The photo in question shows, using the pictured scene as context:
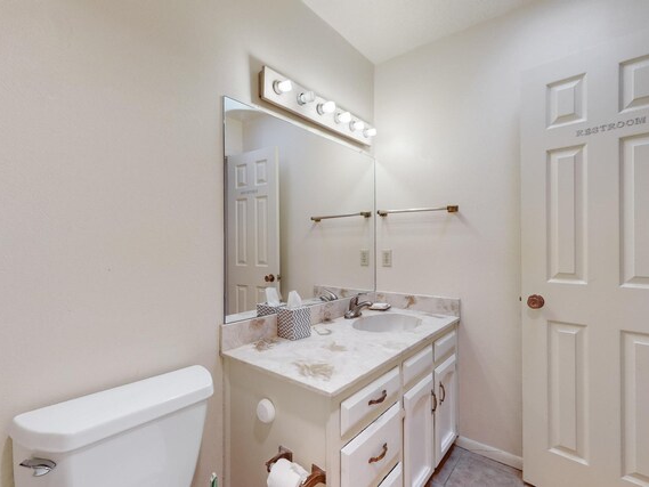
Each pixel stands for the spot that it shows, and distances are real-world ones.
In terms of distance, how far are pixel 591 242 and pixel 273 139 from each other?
1.50m

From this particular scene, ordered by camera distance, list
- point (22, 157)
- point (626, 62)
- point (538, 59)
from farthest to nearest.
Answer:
point (538, 59), point (626, 62), point (22, 157)

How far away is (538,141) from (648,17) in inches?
24.4

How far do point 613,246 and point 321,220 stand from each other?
4.42 feet

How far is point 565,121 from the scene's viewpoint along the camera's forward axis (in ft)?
4.74

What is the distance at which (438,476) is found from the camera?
1.61 metres

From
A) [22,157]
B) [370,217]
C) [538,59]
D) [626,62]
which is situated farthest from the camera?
[370,217]

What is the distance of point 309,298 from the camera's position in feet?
5.64

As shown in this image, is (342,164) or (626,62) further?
(342,164)

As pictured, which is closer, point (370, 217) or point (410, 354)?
point (410, 354)

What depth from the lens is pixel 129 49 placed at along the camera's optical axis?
1000 mm

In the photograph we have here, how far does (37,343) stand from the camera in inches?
32.7

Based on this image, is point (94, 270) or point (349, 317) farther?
point (349, 317)

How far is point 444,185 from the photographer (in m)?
1.89

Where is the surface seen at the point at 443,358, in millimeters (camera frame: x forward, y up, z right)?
(1655, -609, 627)

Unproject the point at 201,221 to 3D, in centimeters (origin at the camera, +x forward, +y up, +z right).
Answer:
(119, 8, -47)

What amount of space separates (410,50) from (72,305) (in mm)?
2228

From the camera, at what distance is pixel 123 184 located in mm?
989

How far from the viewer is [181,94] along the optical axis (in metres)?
1.13

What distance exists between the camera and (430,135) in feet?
6.40

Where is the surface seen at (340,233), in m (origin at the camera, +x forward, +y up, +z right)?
(1.95, 0.06, 0.10)

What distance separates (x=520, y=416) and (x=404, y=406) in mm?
837

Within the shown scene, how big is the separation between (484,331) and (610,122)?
114 centimetres
